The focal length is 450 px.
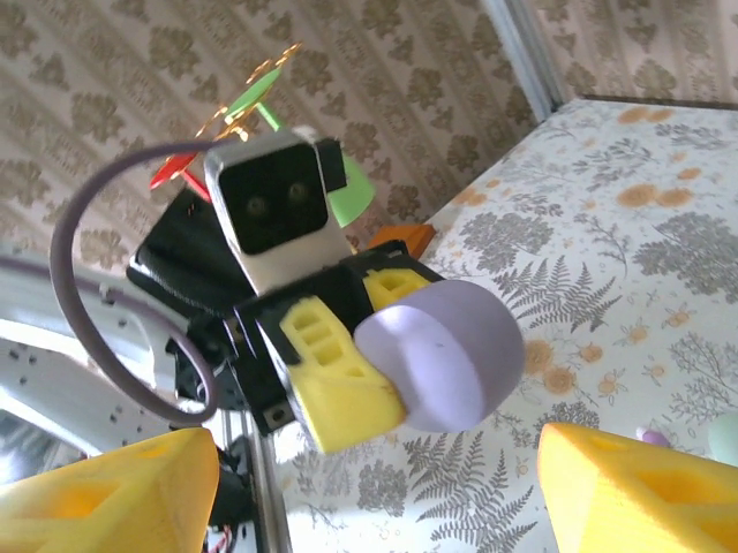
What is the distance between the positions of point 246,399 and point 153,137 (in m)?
0.591

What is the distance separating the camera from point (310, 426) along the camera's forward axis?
143 mm

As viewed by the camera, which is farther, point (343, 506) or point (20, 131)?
point (20, 131)

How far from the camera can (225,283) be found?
236 millimetres

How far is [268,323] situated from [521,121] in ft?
2.638

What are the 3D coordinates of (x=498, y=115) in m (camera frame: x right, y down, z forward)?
(0.232, -0.294, 0.823)

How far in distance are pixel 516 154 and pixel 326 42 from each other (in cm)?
35.1

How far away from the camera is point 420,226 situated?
2.390 ft

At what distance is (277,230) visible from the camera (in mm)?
188

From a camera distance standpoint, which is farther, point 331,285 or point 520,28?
point 520,28

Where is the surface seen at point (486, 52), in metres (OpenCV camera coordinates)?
(0.195, -0.385, 0.769)

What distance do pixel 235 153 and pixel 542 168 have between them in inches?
23.66

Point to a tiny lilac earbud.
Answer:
(654, 437)

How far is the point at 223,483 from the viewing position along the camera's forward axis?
52.4cm

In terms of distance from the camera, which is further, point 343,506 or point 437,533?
point 343,506

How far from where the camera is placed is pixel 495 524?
0.369m

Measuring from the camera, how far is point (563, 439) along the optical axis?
0.269ft

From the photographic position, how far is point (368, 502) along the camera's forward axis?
1.489ft
